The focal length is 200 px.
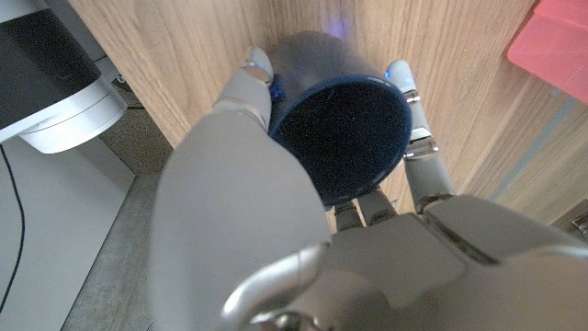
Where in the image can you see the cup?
(342, 130)

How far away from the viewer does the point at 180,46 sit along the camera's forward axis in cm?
15.4

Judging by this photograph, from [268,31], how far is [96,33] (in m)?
0.120

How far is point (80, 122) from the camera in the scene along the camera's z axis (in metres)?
0.340

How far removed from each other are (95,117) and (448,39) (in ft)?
1.691

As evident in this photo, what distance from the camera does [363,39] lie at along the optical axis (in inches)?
6.72

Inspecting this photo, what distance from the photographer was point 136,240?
3.365 feet

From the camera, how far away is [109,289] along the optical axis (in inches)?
34.62

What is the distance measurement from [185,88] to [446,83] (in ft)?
0.830

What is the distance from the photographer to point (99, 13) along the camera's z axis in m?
0.135

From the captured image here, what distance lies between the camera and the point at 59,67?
305mm

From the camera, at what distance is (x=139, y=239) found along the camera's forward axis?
1.027 m

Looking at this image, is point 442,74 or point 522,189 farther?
point 522,189

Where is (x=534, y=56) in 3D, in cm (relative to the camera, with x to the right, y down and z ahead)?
(22.1, -10.1, 18.8)

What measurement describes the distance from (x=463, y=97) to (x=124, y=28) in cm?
31.7

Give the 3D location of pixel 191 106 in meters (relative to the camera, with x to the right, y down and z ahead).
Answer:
(-0.094, -0.058, 0.186)

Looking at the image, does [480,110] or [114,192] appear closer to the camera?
[480,110]
